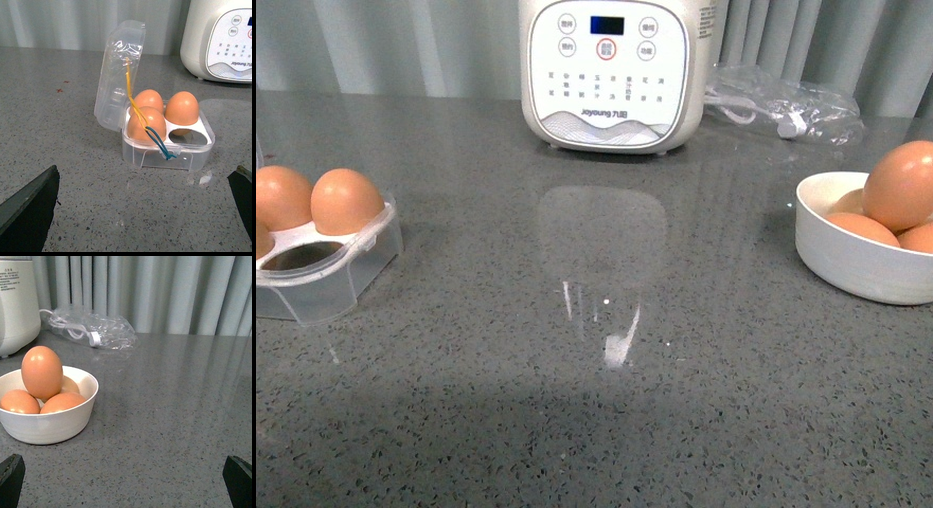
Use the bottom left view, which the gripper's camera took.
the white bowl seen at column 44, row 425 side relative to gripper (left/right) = left
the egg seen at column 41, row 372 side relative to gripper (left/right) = left
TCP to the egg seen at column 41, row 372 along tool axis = 15.1 centimetres
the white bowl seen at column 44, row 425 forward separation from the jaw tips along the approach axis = 11.3 centimetres
